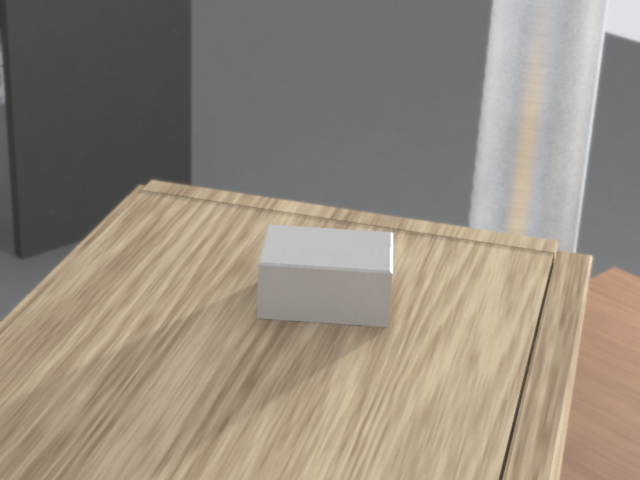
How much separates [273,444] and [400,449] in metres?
0.04

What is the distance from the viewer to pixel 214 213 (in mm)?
533

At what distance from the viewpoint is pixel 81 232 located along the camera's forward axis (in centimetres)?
370.6

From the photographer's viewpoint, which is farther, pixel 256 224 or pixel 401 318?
pixel 256 224

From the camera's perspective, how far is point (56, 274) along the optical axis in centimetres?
47.9

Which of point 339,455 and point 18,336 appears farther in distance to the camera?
point 18,336

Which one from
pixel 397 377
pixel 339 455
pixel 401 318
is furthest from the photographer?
pixel 401 318

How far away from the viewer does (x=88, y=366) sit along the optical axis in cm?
42.3

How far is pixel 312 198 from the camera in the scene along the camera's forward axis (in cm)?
405.5

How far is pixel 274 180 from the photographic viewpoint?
416.8 centimetres

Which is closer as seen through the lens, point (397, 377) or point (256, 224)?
point (397, 377)

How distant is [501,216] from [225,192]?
0.31 metres

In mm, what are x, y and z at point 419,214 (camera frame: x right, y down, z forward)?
(303, -78, 3982)

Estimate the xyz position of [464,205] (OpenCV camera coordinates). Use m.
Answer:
(0.448, -0.107, 4.057)

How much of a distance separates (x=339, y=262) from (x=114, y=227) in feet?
0.37

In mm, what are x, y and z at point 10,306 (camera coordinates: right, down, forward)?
(-795, 171, 3362)

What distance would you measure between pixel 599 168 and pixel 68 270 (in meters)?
4.04

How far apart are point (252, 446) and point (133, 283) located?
4.34 inches

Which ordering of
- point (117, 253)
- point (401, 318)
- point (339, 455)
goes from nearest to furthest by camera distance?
point (339, 455), point (401, 318), point (117, 253)

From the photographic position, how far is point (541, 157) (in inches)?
31.49

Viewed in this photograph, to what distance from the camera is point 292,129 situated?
15.023ft

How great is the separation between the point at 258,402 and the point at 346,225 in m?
0.14

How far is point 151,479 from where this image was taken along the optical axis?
0.37 metres
